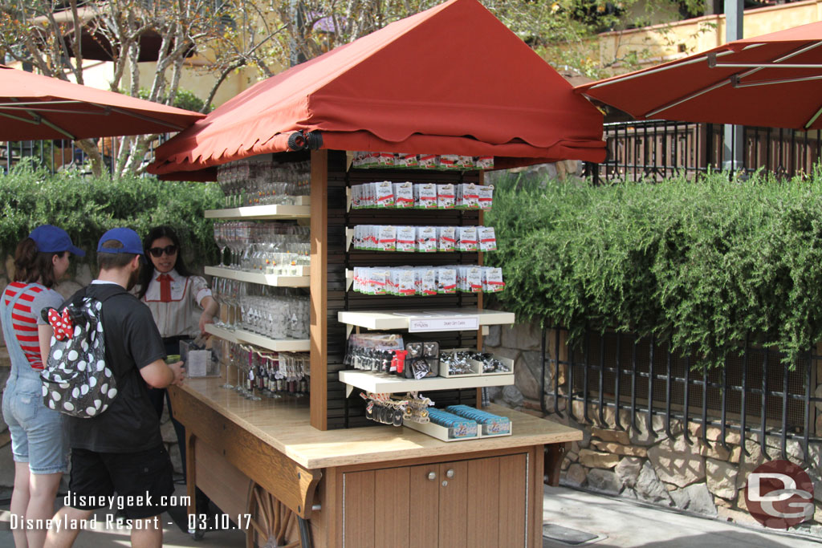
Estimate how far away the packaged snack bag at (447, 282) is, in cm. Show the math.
Endpoints: (446, 267), (446, 293)
True size ≈ 12.8 cm
Apparent size = 293 − 267 = 26 px
Focal length ≈ 810 px
Distance from the camera = focal length × true size / apparent size = 810 × 12.8 / 26 = 398.8 cm
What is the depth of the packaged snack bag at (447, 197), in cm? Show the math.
Endpoints: (446, 184), (446, 208)
True size ≈ 11.9 cm
Apparent size = 208 − 184 = 24 px
Distance from the camera = focal length × true size / apparent size = 810 × 11.9 / 24 = 401.6 cm
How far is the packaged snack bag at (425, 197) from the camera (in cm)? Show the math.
Endpoints: (425, 183), (425, 208)
True size ≈ 11.9 cm
Apparent size = 208 − 183 = 25 px
Distance from the camera = focal length × true size / apparent size = 810 × 11.9 / 25 = 385.6 cm
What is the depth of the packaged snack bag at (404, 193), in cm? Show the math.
Endpoints: (403, 182), (403, 208)
True size ≈ 11.9 cm
Apparent size = 208 − 182 = 26 px
Distance from the camera = focal length × true size / apparent size = 810 × 11.9 / 26 = 370.7 cm
